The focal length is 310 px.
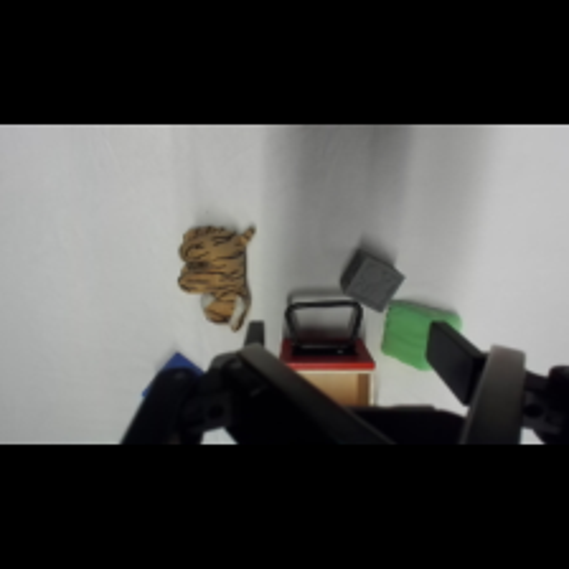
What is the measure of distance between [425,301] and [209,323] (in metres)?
0.318

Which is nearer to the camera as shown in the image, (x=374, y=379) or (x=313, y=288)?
(x=313, y=288)

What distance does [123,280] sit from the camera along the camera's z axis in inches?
17.62

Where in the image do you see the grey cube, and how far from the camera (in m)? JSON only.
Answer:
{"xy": [372, 275], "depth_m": 0.383}

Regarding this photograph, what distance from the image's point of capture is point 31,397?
0.511 metres

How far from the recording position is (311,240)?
42.2cm

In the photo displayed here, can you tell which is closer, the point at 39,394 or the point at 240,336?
the point at 240,336

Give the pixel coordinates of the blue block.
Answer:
[179,364]

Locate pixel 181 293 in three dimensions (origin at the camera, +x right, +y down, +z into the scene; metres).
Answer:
(-0.152, 0.007, 0.450)

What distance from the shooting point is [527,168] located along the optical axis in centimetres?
38.9

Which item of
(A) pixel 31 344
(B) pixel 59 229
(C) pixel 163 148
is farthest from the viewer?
(A) pixel 31 344

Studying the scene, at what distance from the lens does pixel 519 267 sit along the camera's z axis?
0.423 metres

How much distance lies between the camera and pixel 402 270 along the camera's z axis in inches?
16.93

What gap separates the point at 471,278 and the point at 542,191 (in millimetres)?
136

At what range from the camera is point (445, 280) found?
0.432 metres

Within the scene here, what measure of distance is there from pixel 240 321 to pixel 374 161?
0.890 ft

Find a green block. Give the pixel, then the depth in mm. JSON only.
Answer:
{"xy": [417, 334], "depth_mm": 417}

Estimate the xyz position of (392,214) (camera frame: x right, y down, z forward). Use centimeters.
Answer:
(14.2, -9.9, 41.0)

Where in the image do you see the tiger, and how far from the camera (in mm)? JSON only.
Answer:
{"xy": [214, 270], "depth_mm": 376}

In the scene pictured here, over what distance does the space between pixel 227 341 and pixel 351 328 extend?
189 mm

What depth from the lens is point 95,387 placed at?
0.500 meters
